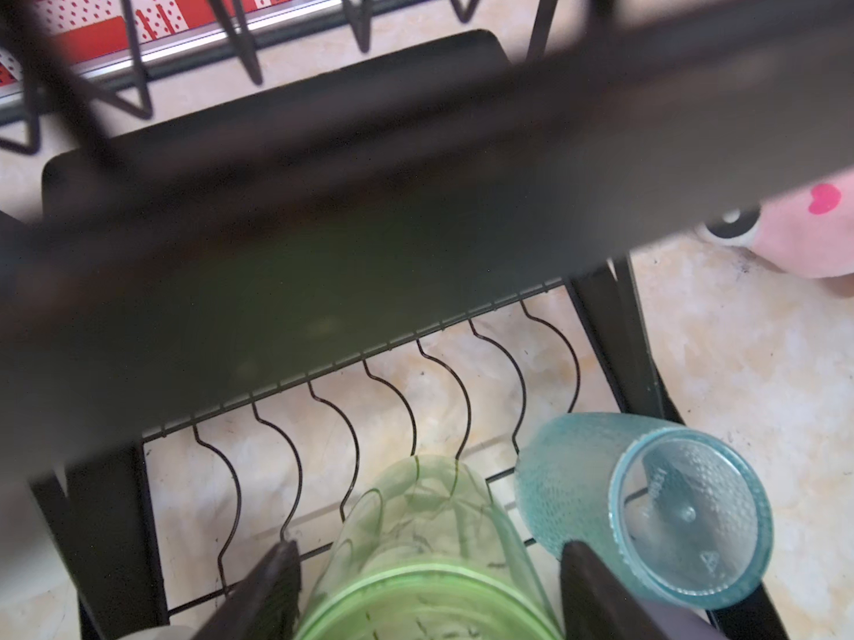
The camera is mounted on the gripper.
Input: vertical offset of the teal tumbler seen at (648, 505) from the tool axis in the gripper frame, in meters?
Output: The gripper's vertical error to the teal tumbler seen at (648, 505), expressed in its own frame, is 0.022 m down.
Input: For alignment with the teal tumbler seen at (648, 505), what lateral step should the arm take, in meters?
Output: Something like 0.078 m to the right.
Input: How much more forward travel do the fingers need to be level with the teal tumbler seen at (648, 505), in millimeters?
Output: The teal tumbler seen at (648, 505) is 37 mm ahead.
